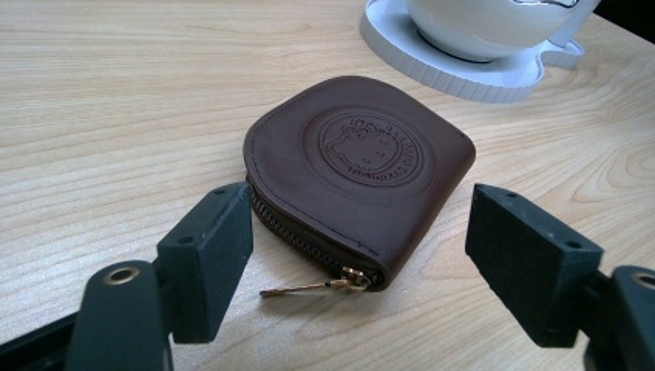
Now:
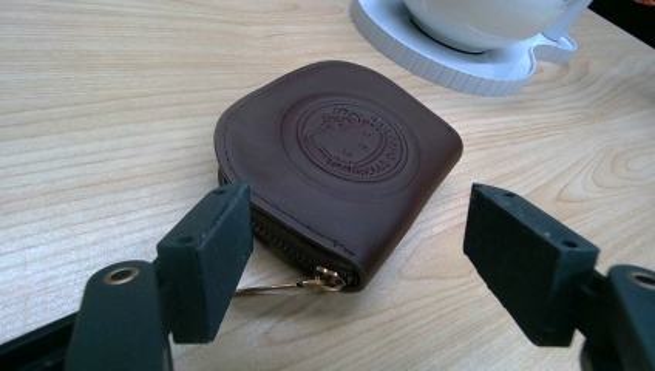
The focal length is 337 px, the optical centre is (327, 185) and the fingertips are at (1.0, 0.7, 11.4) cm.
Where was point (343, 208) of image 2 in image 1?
[365, 211]
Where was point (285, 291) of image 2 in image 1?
[313, 291]
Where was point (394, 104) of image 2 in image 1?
[408, 114]
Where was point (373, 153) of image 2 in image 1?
[390, 160]
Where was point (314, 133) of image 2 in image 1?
[334, 144]
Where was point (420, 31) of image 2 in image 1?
[429, 44]
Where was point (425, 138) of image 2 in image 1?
[439, 145]
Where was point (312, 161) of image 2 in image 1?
[334, 169]
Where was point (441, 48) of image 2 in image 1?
[449, 59]
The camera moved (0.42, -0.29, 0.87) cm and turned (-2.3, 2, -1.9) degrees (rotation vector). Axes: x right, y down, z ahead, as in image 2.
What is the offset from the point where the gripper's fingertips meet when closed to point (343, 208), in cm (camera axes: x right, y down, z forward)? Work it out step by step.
Match in image 1: (365, 211)
Lens distortion: small, but the shift is too small to rely on once the turn is undone
Estimated depth ≈ 12.2 cm
Right of the camera = (x - centre x) * depth / focal length = (343 - 327) * 12.2 / 337 = 0.6 cm
Down from the camera = (y - centre y) * depth / focal length = (208 - 185) * 12.2 / 337 = 0.8 cm
Offset = (right, down, depth) - fingertips = (0.6, 0.8, 12.2) - (1.0, 0.7, 11.4) = (-0.4, 0.1, 0.8) cm
Would the fingertips close on that exact spot? maybe
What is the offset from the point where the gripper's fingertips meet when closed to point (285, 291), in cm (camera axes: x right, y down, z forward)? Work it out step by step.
Match in image 1: (313, 291)
Lens distortion: small
Corrected for the turn = (313, 291) rotated by (2.3, -2, 1.9) degrees = (298, 276)
Parallax in y = 276 - 291 = -15 px
Pixels from centre = 276 - 185 = 91 px
Depth = (focal length * move down - pixels from centre * move ahead) / parallax = (337 * (-0.29) - 91 * 0.87) / (-15) = (-97.73 - 79.17) / (-15) = -176.9 / (-15) = 11.8 cm
Right of the camera = (x - centre x) * depth / focal length = (285 - 327) * 11.8 / 337 = -1.5 cm
Down from the camera = (y - centre y) * depth / focal length = (291 - 185) * 11.8 / 337 = 3.7 cm
Offset = (right, down, depth) - fingertips = (-1.5, 3.7, 11.8) - (1.0, 0.7, 11.4) = (-2.5, 3.0, 0.4) cm
Would the fingertips close on that exact spot? no
